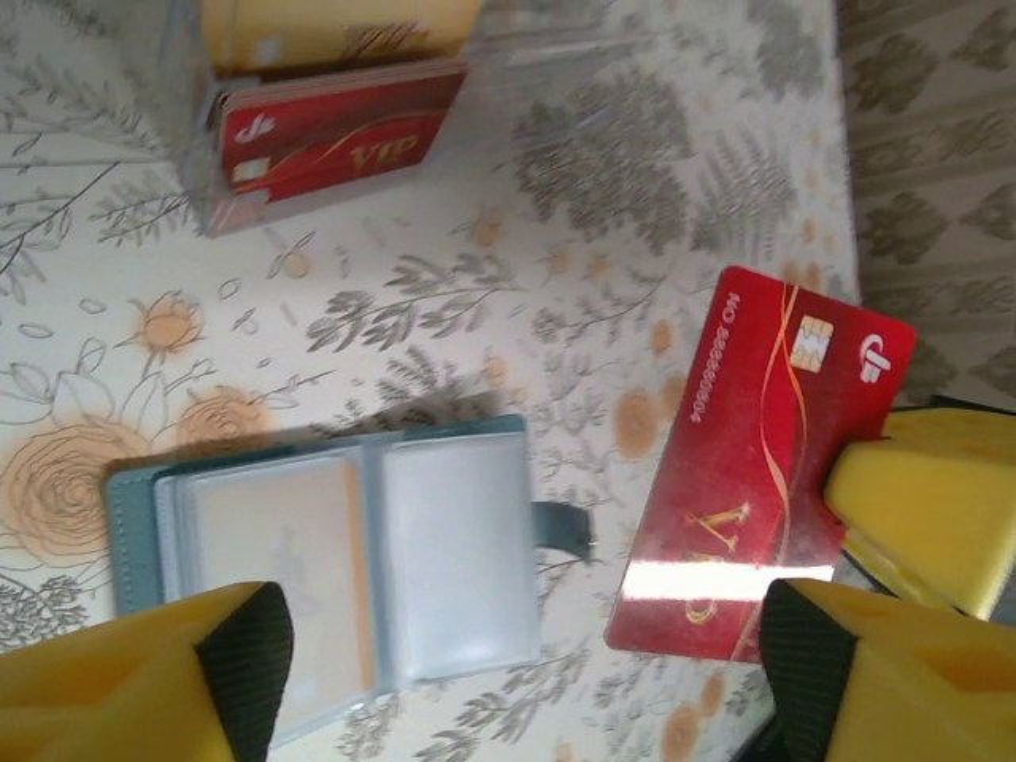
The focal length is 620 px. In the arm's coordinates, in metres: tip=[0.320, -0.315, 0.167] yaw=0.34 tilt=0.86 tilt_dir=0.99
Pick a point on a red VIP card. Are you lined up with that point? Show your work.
Red VIP card: at (342, 135)
Where the gripper would land, going straight down: (230, 502)
Error right in the picture ≈ 0.026 m
Error up in the picture ≈ 0.117 m
Picture right, in the arm's axes = (cos(yaw), sin(yaw)) = (cos(0.34), sin(0.34)) = (0.943, 0.333)
Picture up, in the arm's axes = (-sin(yaw), cos(yaw)) = (-0.333, 0.943)
Move = error right × picture right + error up × picture up = 0.026 × (0.943, 0.333) + 0.117 × (-0.333, 0.943) = (-0.014, 0.119) m
New position = tip + move = (0.320, -0.315) + (-0.014, 0.119) = (0.306, -0.196) m
Length of the move = √((-0.014)² + 0.119²) = 0.120 m
Lined up (within 0.02 m)? 0.120 ≥ 0.02, so no
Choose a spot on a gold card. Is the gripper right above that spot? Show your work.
Gold card: at (334, 24)
Where the gripper would land, going straight down: (230, 502)
Error right in the picture ≈ 0.013 m
Error up in the picture ≈ 0.138 m
Picture right, in the arm's axes = (cos(yaw), sin(yaw)) = (cos(0.34), sin(0.34)) = (0.943, 0.333)
Picture up, in the arm's axes = (-sin(yaw), cos(yaw)) = (-0.333, 0.943)
Move = error right × picture right + error up × picture up = 0.013 × (0.943, 0.333) + 0.138 × (-0.333, 0.943) = (-0.034, 0.134) m
New position = tip + move = (0.320, -0.315) + (-0.034, 0.134) = (0.286, -0.181) m
Length of the move = √((-0.034)² + 0.134²) = 0.138 m
Lined up (within 0.02 m)? 0.138 ≥ 0.02, so no
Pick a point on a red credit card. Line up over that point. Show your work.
Red credit card: at (762, 461)
Where the gripper would land, going straight down: (230, 502)
Error right in the picture ≈ 0.066 m
Error up in the picture ≈ 0.017 m
Picture right, in the arm's axes = (cos(yaw), sin(yaw)) = (cos(0.34), sin(0.34)) = (0.943, 0.333)
Picture up, in the arm's axes = (-sin(yaw), cos(yaw)) = (-0.333, 0.943)
Move = error right × picture right + error up × picture up = 0.066 × (0.943, 0.333) + 0.017 × (-0.333, 0.943) = (0.057, 0.038) m
New position = tip + move = (0.320, -0.315) + (0.057, 0.038) = (0.377, -0.277) m
Length of the move = √(0.057² + 0.038²) = 0.069 m
Already lined up (within 0.02 m)? 0.069 ≥ 0.02, so no
